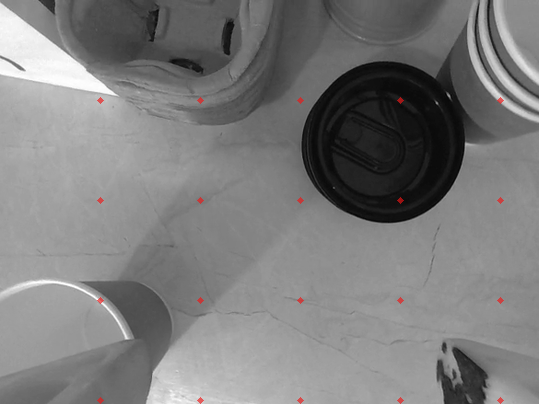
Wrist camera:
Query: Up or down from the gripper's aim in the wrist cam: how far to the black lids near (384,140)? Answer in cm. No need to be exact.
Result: Up: 2 centimetres
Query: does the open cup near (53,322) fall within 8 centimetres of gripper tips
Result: No
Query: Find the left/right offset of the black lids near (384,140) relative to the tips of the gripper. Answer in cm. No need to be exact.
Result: Right: 6 centimetres
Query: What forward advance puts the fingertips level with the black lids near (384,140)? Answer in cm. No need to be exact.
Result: 16 centimetres
